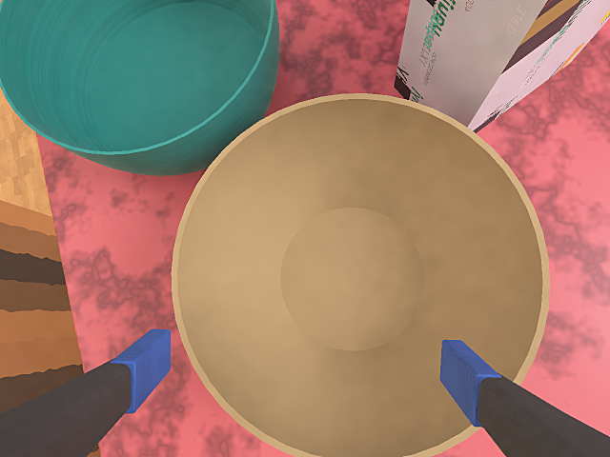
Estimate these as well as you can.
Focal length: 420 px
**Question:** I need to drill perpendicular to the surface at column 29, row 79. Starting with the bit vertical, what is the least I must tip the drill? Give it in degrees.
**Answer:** 84°

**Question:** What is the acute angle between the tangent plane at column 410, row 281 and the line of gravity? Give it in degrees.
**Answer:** 90°

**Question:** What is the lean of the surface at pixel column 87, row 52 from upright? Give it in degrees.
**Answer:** 19°

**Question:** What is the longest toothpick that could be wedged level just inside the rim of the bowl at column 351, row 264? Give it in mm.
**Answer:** 157 mm

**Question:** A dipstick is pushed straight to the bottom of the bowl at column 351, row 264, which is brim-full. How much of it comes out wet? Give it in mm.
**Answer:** 61 mm

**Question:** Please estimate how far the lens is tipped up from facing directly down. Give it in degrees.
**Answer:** 13°

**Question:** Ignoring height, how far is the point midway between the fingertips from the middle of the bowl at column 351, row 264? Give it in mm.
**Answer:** 37 mm

